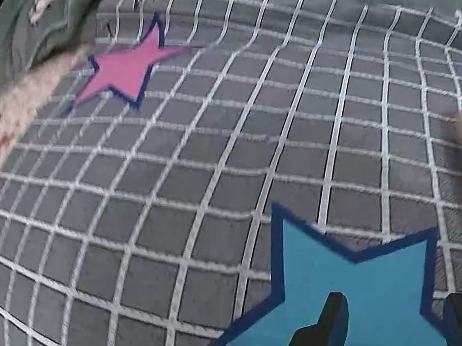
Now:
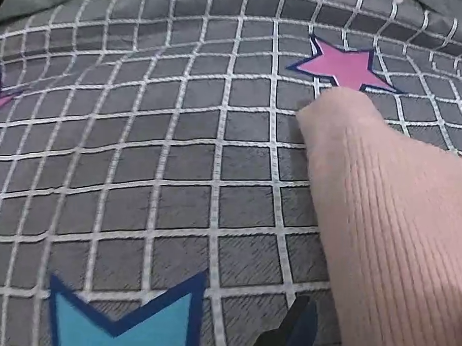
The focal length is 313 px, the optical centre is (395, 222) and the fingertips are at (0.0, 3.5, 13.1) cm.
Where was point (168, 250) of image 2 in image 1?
[403, 207]
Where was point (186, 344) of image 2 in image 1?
[423, 278]
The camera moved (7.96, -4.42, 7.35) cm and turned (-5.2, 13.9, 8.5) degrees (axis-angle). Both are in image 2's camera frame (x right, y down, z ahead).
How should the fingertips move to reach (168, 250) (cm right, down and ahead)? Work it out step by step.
Match in image 1: (403, 207)
Lens distortion: too large to triangulate
Depth by eye ≈ 14.5 cm
Right of the camera ≈ -13.1 cm
Down from the camera ≈ 1.6 cm
From the fingertips = (right, down, depth) - fingertips = (-13.1, 1.6, 14.5) - (0.0, 3.5, 13.1) = (-13.1, -1.9, 1.4) cm
Between the fingers? no
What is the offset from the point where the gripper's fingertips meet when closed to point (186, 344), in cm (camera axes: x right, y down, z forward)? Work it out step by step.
Match in image 1: (423, 278)
Lens distortion: too large to triangulate
Depth by eye ≈ 12.4 cm
Right of the camera ≈ -10.7 cm
Down from the camera ≈ 6.2 cm
From the fingertips = (right, down, depth) - fingertips = (-10.7, 6.2, 12.4) - (0.0, 3.5, 13.1) = (-10.7, 2.7, -0.7) cm
Between the fingers? no
